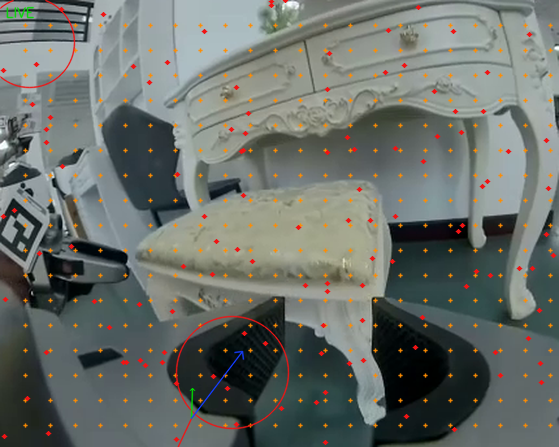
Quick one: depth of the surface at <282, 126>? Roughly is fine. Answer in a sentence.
The surface at <282, 126> lies at roughly 402 millimetres from the camera.
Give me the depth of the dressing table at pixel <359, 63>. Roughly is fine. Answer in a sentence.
The camera depth at the dressing table at pixel <359, 63> is 271 millimetres.
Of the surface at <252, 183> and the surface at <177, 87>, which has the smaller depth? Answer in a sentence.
Of the surface at <252, 183> and the surface at <177, 87>, the shallower in depth is the surface at <177, 87>.
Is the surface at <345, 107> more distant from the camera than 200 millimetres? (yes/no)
Yes
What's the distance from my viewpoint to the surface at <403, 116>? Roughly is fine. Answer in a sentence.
Seen from the camera, the surface at <403, 116> lies at a depth of 509 millimetres.
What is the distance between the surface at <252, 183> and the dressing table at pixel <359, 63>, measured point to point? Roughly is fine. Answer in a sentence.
In the real scene, the surface at <252, 183> and the dressing table at pixel <359, 63> are separated by 705 millimetres, point to point.
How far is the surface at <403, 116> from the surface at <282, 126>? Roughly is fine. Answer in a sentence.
The straight-line distance between the surface at <403, 116> and the surface at <282, 126> is 444 millimetres.
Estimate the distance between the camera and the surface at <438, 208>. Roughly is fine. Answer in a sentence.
The z-distance from the camera to the surface at <438, 208> is 638 millimetres.
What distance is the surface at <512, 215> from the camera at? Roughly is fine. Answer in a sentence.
The distance from the camera to the surface at <512, 215> is 456 millimetres.
